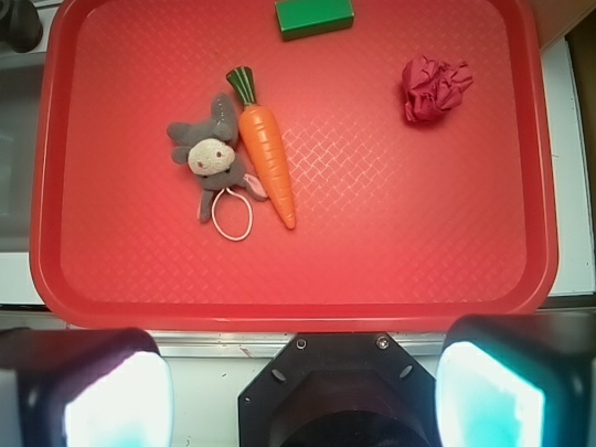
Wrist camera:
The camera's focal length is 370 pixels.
the surface at (375, 308) range from camera	27.7 cm.
measured depth of the surface at (464, 46)	30.0 cm.
depth to the surface at (520, 34)	29.0 cm.
